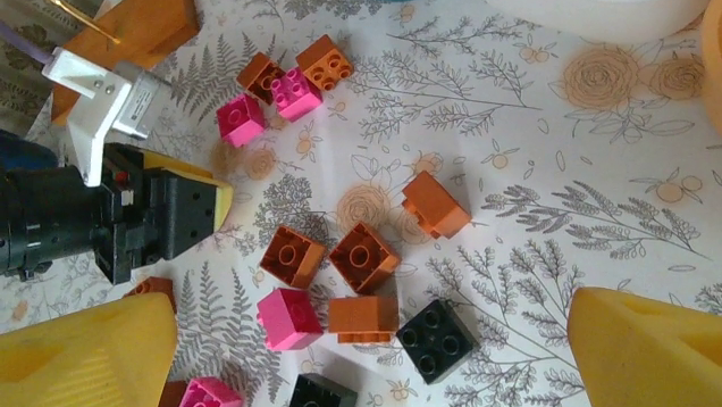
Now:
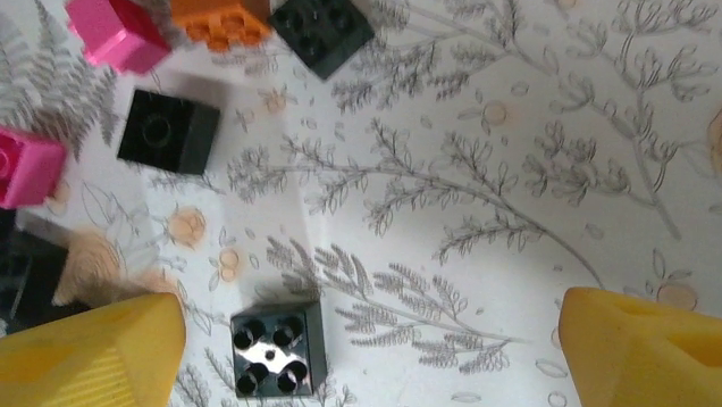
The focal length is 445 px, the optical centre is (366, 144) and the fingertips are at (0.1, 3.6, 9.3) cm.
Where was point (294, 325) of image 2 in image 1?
out of view
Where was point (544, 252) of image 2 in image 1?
out of view
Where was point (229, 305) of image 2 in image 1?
out of view
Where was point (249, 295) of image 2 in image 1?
out of view
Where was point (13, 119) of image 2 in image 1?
[209, 367]
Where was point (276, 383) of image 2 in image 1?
out of view
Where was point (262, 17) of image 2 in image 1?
[393, 325]
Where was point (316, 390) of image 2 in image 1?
out of view
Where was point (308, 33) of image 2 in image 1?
[427, 351]
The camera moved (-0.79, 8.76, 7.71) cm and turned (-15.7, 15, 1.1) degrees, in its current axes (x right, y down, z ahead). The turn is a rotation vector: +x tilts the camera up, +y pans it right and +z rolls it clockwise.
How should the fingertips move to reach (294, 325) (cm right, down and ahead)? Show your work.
Match in image 1: out of view, so can't triangulate
Depth by eye ≈ 16.7 cm
Right of the camera = (x − centre x) × depth / focal length = (294 − 366) × 16.7 / 445 = -2.7 cm
Down from the camera = (y − centre y) × depth / focal length = (325 − 144) × 16.7 / 445 = 6.8 cm
Offset = (right, down, depth) − fingertips = (-2.7, 6.8, 16.7) − (0.1, 3.6, 9.3) = (-2.8, 3.2, 7.4) cm
Would closing now pinch that exact spot? no
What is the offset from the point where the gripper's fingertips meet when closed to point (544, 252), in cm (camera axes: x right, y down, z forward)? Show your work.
Match in image 1: out of view, so can't triangulate
Depth by eye ≈ 17.1 cm
Right of the camera = (x − centre x) × depth / focal length = (544 − 366) × 17.1 / 445 = 6.8 cm
Down from the camera = (y − centre y) × depth / focal length = (252 − 144) × 17.1 / 445 = 4.2 cm
Offset = (right, down, depth) − fingertips = (6.8, 4.2, 17.1) − (0.1, 3.6, 9.3) = (6.7, 0.6, 7.8) cm
Would closing now pinch that exact spot? no
